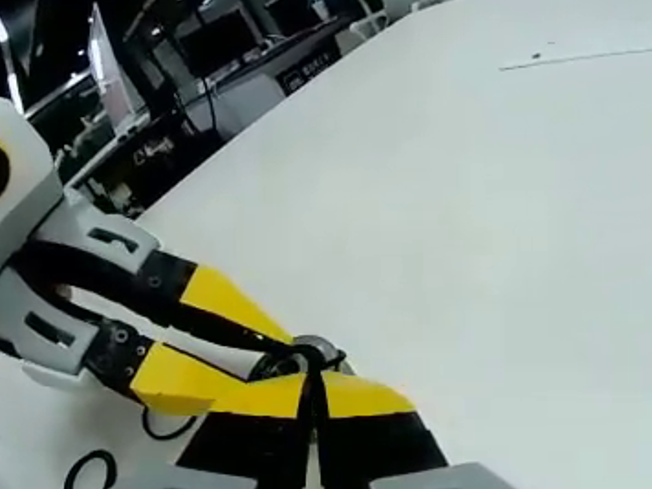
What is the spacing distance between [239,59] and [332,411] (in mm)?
2769

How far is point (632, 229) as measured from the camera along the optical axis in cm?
12.3

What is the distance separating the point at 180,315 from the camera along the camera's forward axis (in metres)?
0.147

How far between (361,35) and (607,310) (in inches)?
89.14

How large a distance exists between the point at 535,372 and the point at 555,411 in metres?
0.017

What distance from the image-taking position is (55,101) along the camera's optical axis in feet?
11.852

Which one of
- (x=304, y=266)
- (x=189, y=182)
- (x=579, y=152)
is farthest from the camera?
(x=189, y=182)

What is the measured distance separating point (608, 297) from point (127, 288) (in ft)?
0.609

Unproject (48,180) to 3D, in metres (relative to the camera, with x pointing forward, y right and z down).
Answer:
(0.143, -0.126, -0.025)

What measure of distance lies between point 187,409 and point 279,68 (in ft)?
6.732

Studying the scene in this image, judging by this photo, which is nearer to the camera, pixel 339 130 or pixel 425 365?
pixel 425 365

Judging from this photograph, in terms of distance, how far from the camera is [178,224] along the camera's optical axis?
415mm

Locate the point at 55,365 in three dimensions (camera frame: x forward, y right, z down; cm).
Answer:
(11.1, -9.5, 4.7)

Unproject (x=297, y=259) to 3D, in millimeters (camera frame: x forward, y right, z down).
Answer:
(239, -17, 9)

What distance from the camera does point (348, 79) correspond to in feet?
1.863

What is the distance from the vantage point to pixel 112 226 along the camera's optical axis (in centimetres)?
15.5

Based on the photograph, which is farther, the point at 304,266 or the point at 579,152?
the point at 304,266

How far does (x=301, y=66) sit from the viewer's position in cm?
198.7

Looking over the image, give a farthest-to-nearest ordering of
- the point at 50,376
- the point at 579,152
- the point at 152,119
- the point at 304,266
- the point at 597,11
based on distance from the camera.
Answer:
the point at 152,119
the point at 597,11
the point at 304,266
the point at 579,152
the point at 50,376

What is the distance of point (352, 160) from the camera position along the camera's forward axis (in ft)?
1.035

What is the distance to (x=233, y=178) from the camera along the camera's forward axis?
446 millimetres

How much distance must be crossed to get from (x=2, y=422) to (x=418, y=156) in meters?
0.431

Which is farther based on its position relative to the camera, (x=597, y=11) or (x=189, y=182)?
(x=189, y=182)
